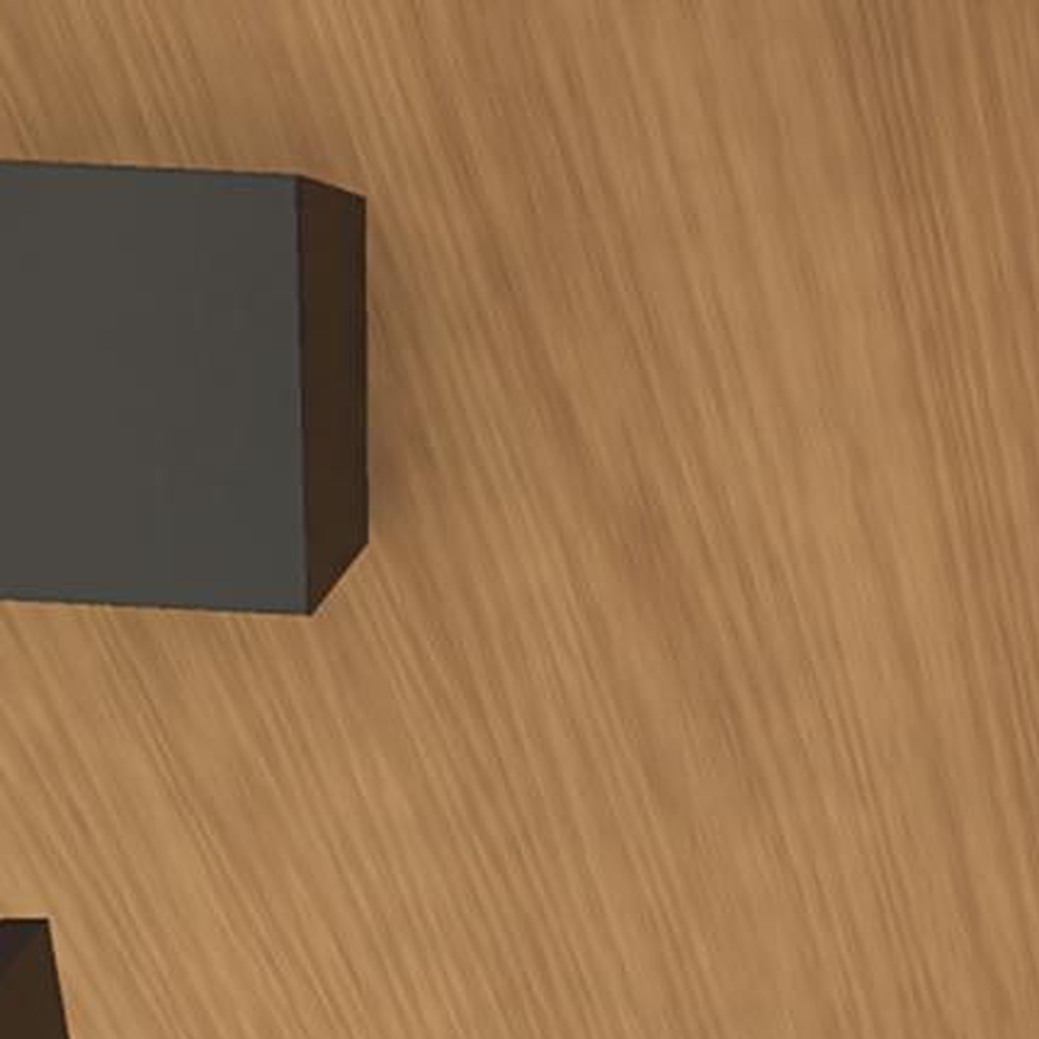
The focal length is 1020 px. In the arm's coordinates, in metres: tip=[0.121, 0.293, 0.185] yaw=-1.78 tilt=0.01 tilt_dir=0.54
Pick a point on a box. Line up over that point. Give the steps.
Box: at (74, 382)
Going straight down, the gripper lands at: (618, 560)
Offset right in the picture ~ -0.093 m
Offset up in the picture ~ 0.046 m
Picture right, in the arm's axes = (cos(yaw), sin(yaw)) = (cos(-1.78), sin(-1.78)) = (-0.208, -0.978)
Picture up, in the arm's axes = (-sin(yaw), cos(yaw)) = (0.978, -0.208)
Move = offset right * picture right + offset up * picture up = -0.093 * (-0.208, -0.978) + 0.046 * (0.978, -0.208) = (0.064, 0.081) m
Target = tip + move = (0.121, 0.293) + (0.064, 0.081) = (0.185, 0.374) m
Length of the move = sqrt(0.064**2 + 0.081**2) = 0.103 m
Lined up already (within 0.02 m)? 0.103 >= 0.02, so no
